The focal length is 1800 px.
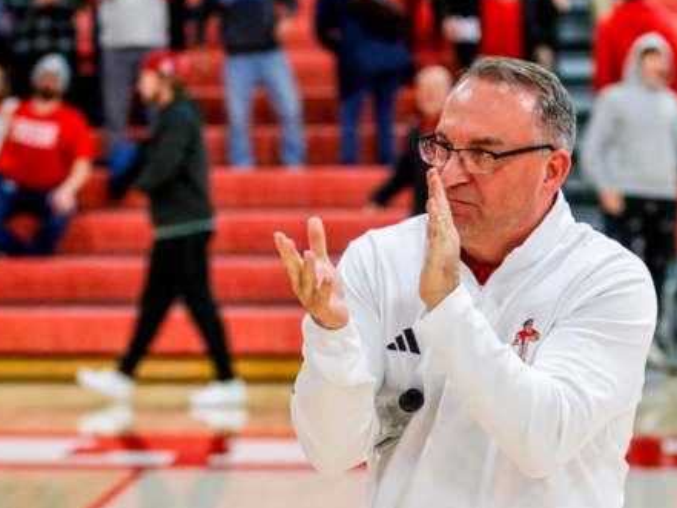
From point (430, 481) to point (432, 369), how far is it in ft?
0.54

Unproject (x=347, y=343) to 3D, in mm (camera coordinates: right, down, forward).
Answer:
(13, 124, 2506)

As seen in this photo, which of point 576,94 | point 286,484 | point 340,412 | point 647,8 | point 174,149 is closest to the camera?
point 340,412

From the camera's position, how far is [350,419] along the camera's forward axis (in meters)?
2.53

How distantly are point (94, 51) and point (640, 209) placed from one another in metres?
4.75

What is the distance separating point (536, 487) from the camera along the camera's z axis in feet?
8.39

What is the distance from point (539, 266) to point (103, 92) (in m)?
9.99

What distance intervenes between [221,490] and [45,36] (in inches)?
227

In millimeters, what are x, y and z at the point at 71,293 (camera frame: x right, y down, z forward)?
(-1705, 256, 11619)

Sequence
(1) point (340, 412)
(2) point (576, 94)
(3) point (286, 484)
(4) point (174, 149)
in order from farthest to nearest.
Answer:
(2) point (576, 94), (4) point (174, 149), (3) point (286, 484), (1) point (340, 412)

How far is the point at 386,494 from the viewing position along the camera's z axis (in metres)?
2.64

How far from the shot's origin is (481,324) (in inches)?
95.6

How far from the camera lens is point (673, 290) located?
10648 mm

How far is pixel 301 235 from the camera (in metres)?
11.6

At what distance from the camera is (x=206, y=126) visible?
1338 centimetres

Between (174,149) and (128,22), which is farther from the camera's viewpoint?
(128,22)

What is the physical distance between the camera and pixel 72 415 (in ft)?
31.3

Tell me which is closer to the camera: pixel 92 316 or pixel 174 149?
pixel 174 149

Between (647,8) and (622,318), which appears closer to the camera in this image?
(622,318)

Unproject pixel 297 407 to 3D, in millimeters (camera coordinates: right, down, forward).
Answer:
(-60, 223, 2618)

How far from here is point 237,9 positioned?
12032 mm

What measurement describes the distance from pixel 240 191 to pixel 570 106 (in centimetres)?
969

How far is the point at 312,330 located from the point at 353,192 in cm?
975
